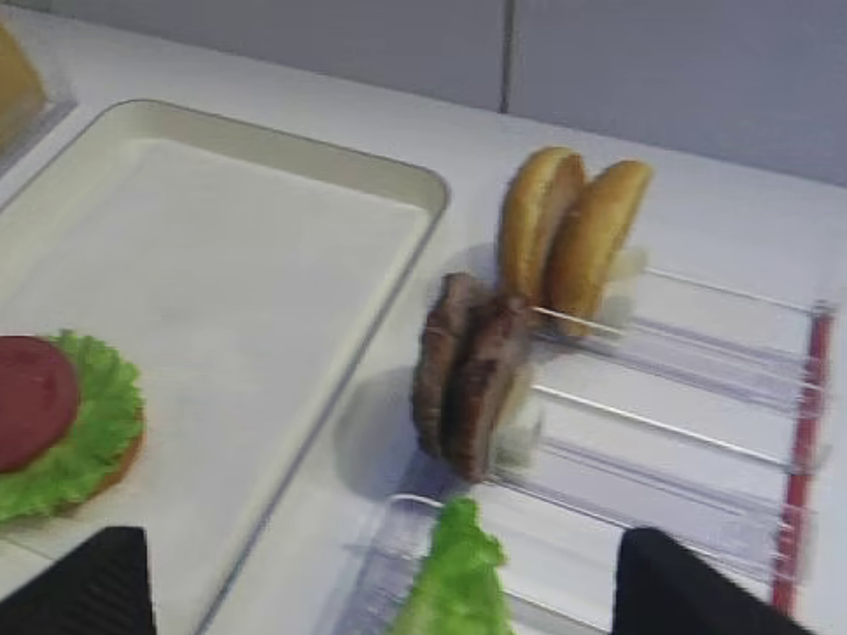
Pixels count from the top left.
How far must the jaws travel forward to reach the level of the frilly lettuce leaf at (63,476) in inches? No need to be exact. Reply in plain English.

Approx. 10 inches.

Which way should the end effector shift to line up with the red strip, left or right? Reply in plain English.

My answer: right.

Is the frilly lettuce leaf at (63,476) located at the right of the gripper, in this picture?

No.

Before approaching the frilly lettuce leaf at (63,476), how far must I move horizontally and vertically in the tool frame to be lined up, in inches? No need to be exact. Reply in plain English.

Shift 6 inches to the left and 5 inches down.

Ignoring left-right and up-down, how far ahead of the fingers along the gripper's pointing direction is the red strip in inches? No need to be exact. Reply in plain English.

Roughly 10 inches.

